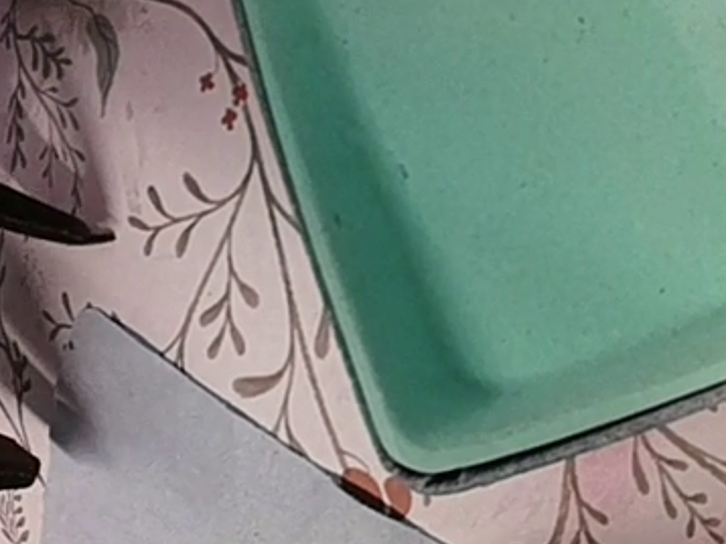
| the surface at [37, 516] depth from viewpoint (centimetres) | 16.8 |
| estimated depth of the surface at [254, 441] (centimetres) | 12.4 |
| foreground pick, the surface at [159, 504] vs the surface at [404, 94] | surface at [404, 94] |
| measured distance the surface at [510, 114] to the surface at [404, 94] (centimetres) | 1.8 |
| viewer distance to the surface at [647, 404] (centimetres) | 7.2 |
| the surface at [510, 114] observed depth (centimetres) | 9.6 |
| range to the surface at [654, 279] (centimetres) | 8.5 |
